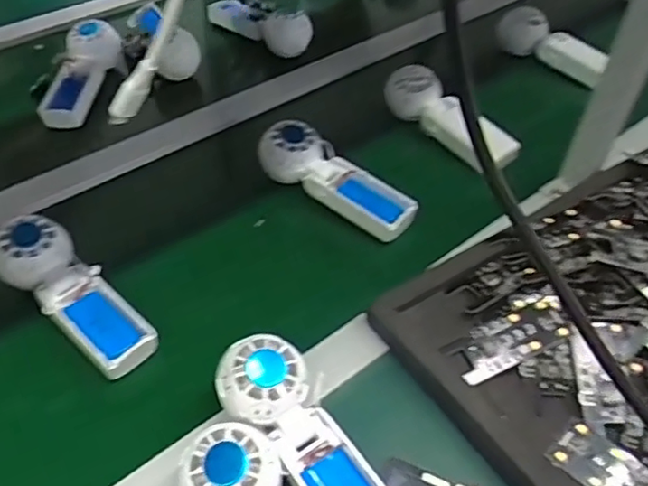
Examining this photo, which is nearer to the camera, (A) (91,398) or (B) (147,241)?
(A) (91,398)

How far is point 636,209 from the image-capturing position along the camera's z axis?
0.591 meters

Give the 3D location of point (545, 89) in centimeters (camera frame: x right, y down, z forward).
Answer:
(29.2, -20.3, 83.3)

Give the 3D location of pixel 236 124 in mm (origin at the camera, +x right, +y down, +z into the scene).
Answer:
(-109, -147, 755)

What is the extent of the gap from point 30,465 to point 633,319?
0.468 metres

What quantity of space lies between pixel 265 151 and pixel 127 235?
0.738ft

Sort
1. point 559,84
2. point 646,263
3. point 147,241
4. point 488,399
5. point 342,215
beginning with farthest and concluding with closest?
point 559,84 > point 147,241 > point 342,215 > point 646,263 > point 488,399

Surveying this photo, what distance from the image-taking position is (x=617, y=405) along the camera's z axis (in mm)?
466

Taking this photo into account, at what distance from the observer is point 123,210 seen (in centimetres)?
73.2

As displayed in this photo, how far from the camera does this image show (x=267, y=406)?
1.379ft

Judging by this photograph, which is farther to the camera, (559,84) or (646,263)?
(559,84)

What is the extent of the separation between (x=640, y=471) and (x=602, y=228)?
0.664 feet

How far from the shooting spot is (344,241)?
24.51 inches

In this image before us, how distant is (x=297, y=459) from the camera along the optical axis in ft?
1.363

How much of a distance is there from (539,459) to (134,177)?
52.5 centimetres

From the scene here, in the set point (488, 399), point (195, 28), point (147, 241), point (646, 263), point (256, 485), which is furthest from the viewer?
point (195, 28)

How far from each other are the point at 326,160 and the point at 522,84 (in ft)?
1.223

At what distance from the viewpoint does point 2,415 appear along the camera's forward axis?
452 millimetres

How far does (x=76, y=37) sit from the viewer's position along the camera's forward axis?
750 mm

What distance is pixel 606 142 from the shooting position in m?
0.626

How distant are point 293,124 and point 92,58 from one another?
0.293m

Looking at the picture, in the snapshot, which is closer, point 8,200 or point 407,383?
point 407,383

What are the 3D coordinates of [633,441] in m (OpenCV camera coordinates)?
(0.218, 0.141, 0.449)
